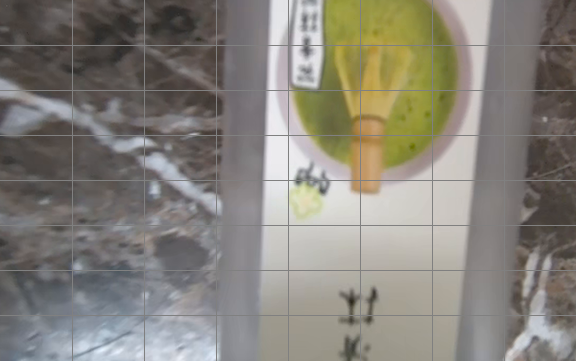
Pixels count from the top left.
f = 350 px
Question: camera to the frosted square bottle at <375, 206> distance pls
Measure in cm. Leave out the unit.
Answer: 5

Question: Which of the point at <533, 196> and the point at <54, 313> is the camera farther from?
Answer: point at <54, 313>

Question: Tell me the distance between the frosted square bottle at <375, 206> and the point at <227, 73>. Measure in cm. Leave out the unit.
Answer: 8

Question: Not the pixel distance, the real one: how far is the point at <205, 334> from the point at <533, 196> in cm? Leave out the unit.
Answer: 12

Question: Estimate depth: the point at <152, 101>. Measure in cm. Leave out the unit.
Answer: 12

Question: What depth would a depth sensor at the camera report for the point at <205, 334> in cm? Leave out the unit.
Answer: 12

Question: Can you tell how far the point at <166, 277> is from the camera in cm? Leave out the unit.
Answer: 12

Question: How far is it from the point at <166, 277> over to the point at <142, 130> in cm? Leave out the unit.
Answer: 4

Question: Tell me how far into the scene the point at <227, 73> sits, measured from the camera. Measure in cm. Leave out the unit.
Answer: 11

